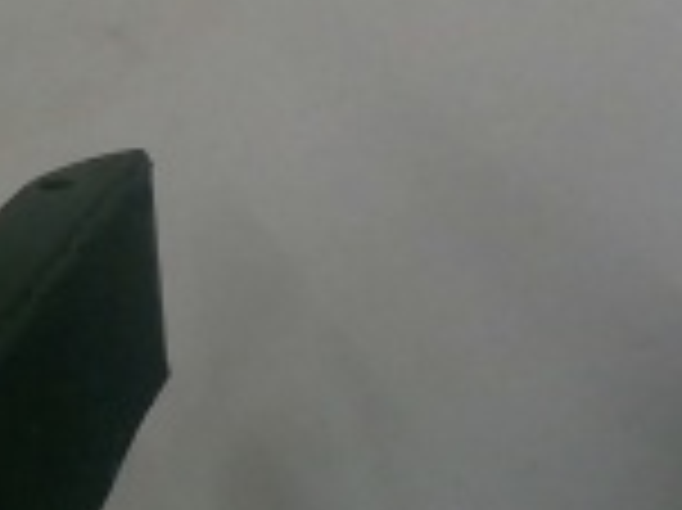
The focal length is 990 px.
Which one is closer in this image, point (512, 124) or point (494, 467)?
point (494, 467)

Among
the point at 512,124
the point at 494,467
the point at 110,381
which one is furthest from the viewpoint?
the point at 512,124

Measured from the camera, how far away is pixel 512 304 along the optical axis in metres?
0.120

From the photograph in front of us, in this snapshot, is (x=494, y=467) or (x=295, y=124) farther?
(x=295, y=124)

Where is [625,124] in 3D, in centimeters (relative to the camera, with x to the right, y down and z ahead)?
(3.9, -1.8, 13.0)

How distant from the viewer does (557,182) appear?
5.00 inches

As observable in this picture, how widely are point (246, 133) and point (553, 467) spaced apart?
0.197ft

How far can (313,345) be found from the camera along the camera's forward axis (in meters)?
0.120

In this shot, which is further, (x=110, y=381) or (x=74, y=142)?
(x=74, y=142)

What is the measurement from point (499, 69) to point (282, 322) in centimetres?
4.8

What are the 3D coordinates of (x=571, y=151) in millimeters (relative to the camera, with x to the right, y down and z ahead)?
(31, -14, 129)

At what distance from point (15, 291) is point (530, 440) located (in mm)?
63

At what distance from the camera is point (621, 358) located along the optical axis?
0.377ft

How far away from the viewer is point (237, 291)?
0.124 metres

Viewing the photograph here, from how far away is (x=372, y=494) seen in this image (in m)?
0.111

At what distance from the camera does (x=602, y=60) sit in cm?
13.6

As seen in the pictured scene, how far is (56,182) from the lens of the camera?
88 mm

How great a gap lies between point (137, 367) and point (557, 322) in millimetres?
52

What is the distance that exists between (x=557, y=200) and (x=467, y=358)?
0.98 inches

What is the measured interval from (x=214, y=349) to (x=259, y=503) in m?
0.019

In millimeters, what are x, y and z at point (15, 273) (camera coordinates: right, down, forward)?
(-24, 1, 74)

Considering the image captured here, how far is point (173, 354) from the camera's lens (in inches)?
4.79

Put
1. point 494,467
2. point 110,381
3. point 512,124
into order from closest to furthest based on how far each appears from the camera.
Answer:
1. point 110,381
2. point 494,467
3. point 512,124
